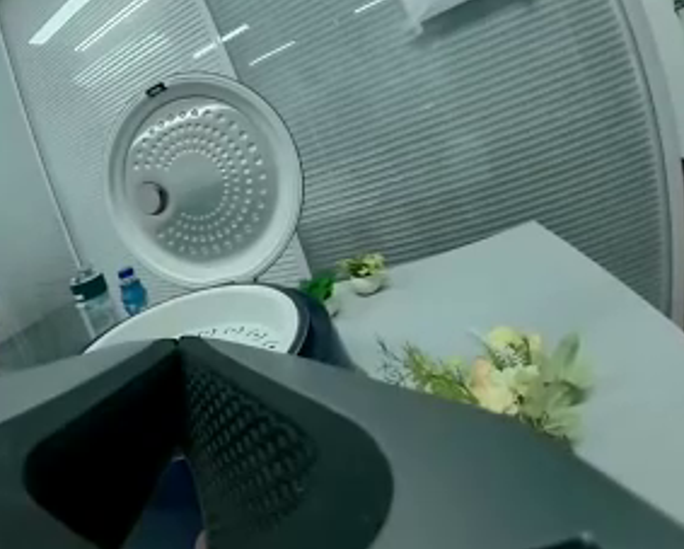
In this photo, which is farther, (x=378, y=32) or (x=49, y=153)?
(x=49, y=153)

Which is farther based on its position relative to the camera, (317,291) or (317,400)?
(317,291)

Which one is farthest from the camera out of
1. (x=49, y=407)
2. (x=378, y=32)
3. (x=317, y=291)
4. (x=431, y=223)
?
(x=431, y=223)

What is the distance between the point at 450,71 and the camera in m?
0.92

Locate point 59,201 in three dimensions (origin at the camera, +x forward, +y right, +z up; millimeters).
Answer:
(1342, -1293, 277)

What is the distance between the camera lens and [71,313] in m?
1.66

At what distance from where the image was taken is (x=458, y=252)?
2.818 ft

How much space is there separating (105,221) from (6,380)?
157.4cm

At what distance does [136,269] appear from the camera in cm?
140.3

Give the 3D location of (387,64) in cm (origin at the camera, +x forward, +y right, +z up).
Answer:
(92.8, 16.0, 54.3)

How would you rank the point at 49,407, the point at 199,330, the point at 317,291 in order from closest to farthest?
the point at 49,407 → the point at 199,330 → the point at 317,291

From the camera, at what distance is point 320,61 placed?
0.94 meters

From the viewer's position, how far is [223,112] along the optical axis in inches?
14.77

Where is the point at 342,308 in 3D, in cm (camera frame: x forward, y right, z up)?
(79.4, 0.1, -6.8)

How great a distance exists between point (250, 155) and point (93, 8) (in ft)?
4.15

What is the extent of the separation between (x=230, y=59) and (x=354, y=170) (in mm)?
510

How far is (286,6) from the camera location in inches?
34.26

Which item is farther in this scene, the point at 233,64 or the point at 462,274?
the point at 233,64

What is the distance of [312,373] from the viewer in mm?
98

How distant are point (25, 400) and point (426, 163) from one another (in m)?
1.08

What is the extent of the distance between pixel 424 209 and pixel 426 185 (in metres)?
0.07

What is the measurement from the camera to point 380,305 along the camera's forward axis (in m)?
0.76

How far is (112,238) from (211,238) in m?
1.22
